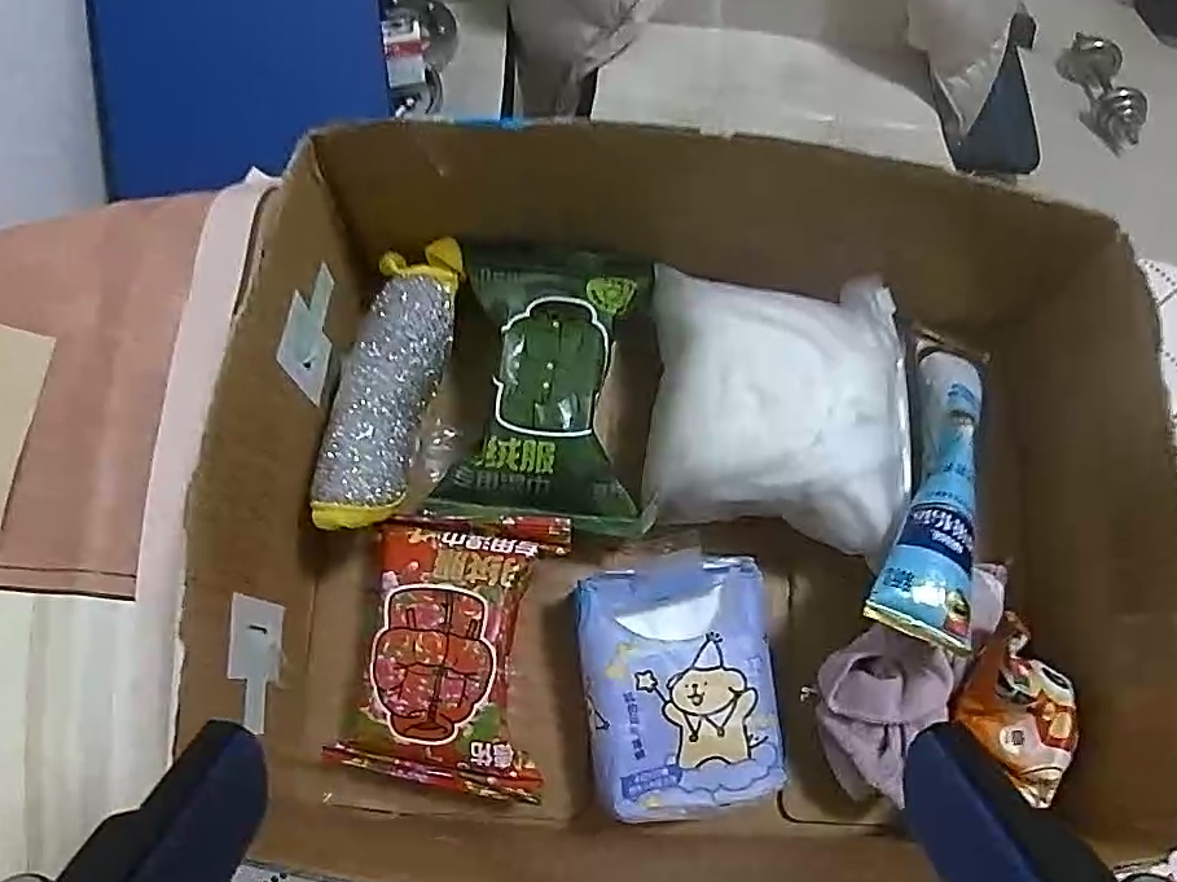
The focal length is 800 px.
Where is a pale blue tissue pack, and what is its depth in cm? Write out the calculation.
Location: (680, 687)
Endpoints: (664, 559), (694, 817)
Span in the image = √((694 - 664)² + (817 - 559)²) = 260 px
True span ≈ 9.9 cm
Depth = focal length × true span / span in the image = 800 × 9.9 / 260 = 30.5 cm
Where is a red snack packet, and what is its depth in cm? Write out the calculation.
Location: (440, 654)
Endpoints: (430, 785), (481, 531)
Span in the image = √((481 - 430)² + (785 - 531)²) = 259 px
True span ≈ 9.6 cm
Depth = focal length × true span / span in the image = 800 × 9.6 / 259 = 29.7 cm
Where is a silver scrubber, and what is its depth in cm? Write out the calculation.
Location: (389, 402)
Endpoints: (341, 371), (431, 399)
Span in the image = √((431 - 341)² + (399 - 371)²) = 94 px
True span ≈ 3.7 cm
Depth = focal length × true span / span in the image = 800 × 3.7 / 94 = 31.5 cm
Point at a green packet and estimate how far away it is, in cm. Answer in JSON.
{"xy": [557, 395], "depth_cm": 29.6}
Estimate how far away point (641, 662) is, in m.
0.285
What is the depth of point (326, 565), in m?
0.323
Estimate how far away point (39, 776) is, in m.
0.303
